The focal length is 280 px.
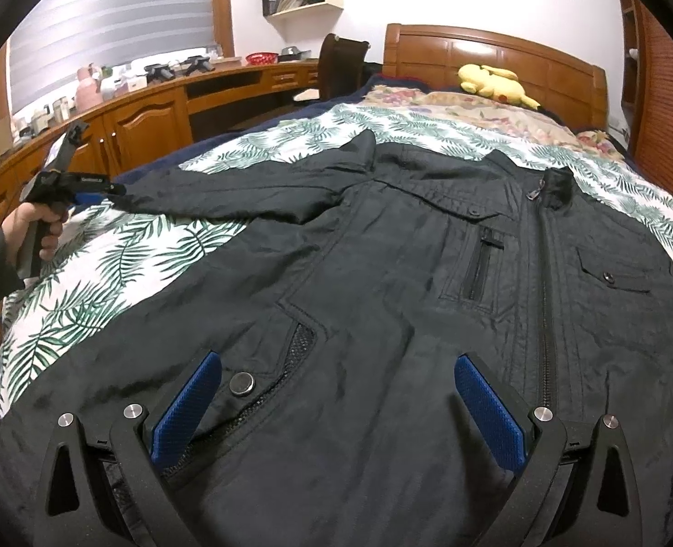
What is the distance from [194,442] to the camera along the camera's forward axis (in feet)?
0.323

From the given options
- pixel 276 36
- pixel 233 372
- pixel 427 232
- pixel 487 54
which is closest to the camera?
pixel 233 372

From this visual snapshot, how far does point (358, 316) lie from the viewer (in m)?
0.170

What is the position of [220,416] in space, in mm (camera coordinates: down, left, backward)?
(67, 54, -111)

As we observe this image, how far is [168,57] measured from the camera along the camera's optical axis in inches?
40.89

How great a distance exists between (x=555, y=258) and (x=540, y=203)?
0.409ft

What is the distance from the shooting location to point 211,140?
0.610 metres

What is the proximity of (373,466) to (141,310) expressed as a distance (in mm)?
170

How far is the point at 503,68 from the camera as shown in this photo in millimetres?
1081

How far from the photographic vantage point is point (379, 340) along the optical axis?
15.6 cm

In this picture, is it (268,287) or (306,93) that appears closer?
(268,287)

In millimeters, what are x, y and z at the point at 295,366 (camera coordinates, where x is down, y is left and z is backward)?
(48, 21, -140)

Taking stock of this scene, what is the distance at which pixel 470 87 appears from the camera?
1.099 metres

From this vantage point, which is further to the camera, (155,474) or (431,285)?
(431,285)

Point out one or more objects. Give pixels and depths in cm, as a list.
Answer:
- large black jacket (414, 298): 18.4 cm
- chair (341, 65): 108.9 cm
- snap-button pocket (242, 383): 12.9 cm
- palm-leaf bedspread (132, 261): 23.8 cm
- wooden headboard (492, 56): 108.2 cm

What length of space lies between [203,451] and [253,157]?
500mm

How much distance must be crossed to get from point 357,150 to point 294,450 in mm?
343

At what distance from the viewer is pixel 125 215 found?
0.333m
